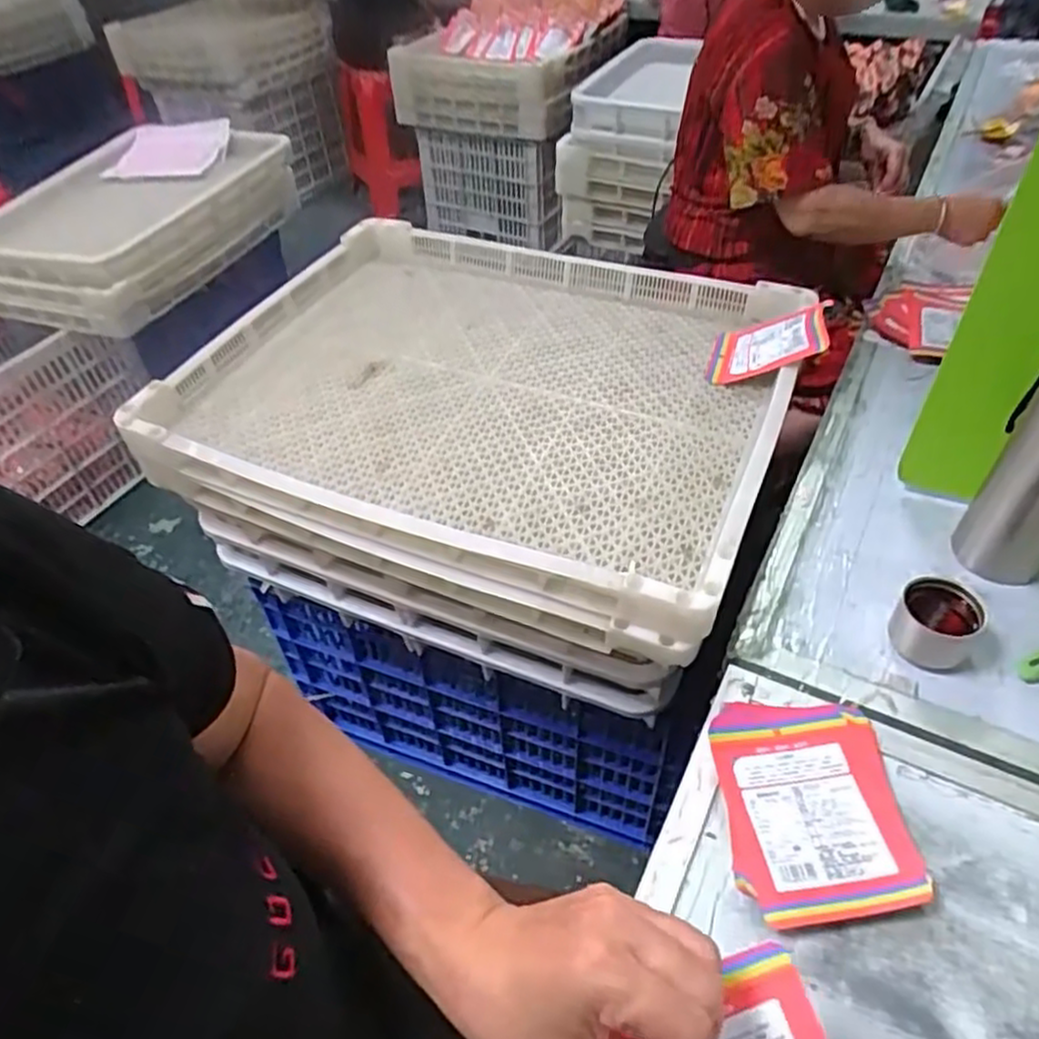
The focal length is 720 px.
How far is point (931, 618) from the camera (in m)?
0.575
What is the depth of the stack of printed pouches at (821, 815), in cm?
51.4
